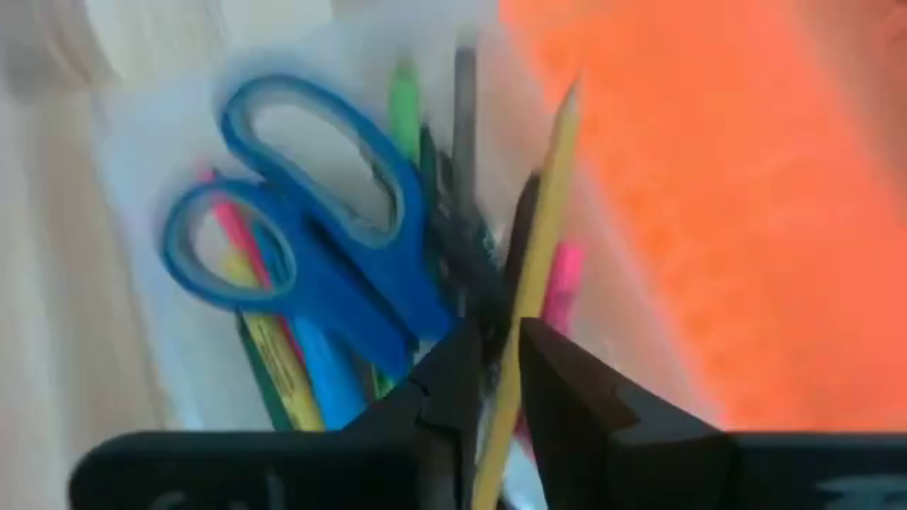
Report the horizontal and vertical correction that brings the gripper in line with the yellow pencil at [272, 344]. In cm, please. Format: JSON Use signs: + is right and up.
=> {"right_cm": -6.8, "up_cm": -2.0}
